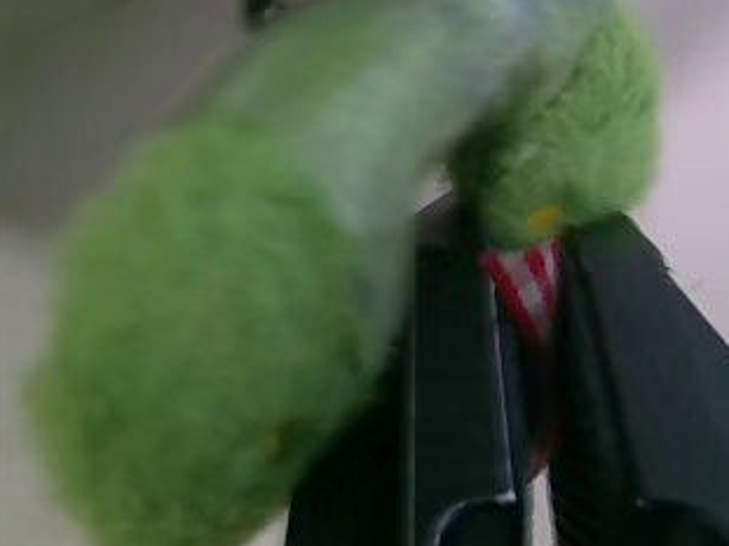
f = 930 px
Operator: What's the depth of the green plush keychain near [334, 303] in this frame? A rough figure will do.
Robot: 6 cm
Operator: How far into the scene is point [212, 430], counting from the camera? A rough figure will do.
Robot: 6 cm
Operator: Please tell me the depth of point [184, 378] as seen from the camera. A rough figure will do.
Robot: 6 cm
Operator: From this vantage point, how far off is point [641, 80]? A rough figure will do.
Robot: 8 cm
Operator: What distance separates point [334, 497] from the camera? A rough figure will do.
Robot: 6 cm
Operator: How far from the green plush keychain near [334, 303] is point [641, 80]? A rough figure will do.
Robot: 4 cm
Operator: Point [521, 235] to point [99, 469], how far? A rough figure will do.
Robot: 4 cm
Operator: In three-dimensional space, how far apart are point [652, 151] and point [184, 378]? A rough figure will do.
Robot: 4 cm
